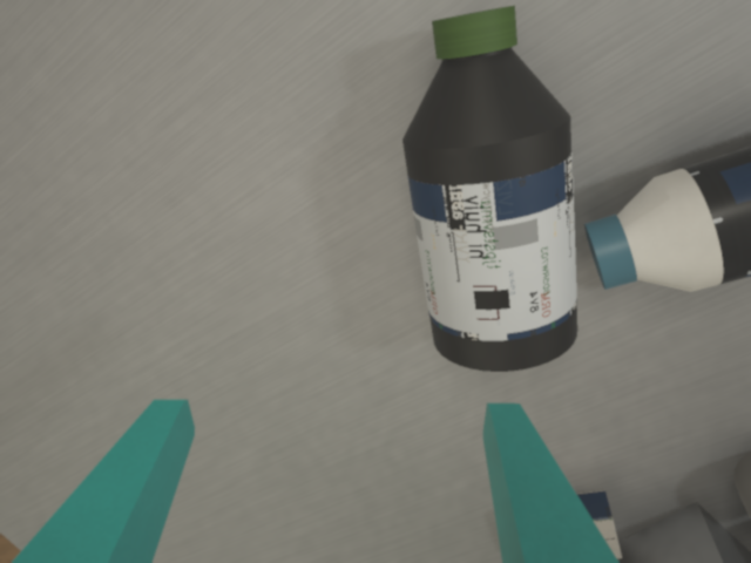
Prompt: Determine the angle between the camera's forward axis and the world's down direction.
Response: 28°.

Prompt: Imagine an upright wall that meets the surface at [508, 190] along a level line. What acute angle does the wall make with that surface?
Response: 78°.

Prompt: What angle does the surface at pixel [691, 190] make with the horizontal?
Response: 60°.

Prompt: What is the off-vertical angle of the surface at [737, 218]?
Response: 67°.

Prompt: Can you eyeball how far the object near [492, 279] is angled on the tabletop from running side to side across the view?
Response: 80°.

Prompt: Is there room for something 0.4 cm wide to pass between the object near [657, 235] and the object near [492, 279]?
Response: Yes.

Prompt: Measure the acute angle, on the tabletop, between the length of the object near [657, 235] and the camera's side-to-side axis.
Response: 23°.

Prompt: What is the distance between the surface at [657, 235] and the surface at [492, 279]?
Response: 6.8 cm.

